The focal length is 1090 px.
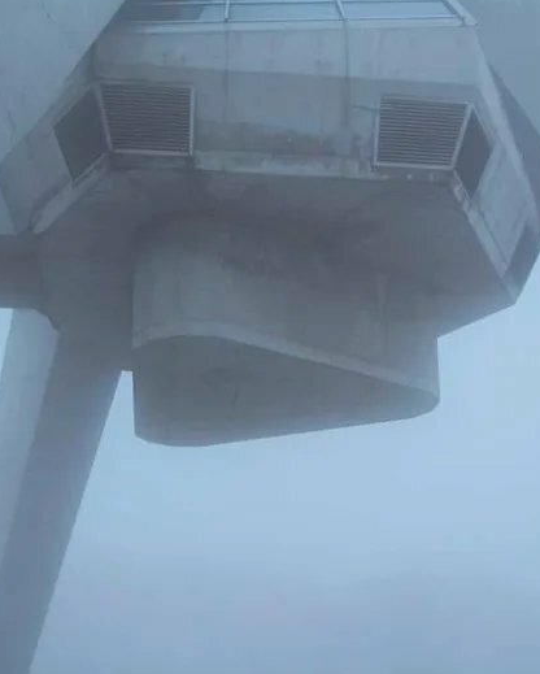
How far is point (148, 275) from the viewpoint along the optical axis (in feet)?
40.1

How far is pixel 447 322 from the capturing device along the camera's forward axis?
1412 cm

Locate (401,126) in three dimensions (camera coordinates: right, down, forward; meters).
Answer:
(1.33, -2.12, 11.20)

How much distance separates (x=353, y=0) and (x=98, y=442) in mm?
9103

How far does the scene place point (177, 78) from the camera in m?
11.2

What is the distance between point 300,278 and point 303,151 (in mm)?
1877

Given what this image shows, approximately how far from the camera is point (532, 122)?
15188 millimetres

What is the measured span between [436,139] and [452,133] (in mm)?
194

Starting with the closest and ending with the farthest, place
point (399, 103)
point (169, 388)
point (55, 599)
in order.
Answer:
point (399, 103), point (169, 388), point (55, 599)

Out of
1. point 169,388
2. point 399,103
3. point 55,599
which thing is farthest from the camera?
point 55,599

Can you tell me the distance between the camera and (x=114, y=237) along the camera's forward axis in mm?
12617

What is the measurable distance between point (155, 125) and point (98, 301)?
354 centimetres

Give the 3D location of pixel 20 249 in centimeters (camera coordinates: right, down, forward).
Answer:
(-315, -109, 1380)

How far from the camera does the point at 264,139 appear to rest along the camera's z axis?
1114 cm

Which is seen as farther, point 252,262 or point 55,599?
point 55,599

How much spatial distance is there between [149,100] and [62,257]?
2617 mm

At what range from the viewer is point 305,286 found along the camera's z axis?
41.3 feet

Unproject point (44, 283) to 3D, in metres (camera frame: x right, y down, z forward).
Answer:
(-2.85, -0.67, 13.83)

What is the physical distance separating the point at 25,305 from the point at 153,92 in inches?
192

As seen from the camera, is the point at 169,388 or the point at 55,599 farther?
the point at 55,599

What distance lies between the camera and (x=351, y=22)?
11512mm

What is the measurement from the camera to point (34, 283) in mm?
14410

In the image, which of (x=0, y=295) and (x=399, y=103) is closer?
(x=399, y=103)
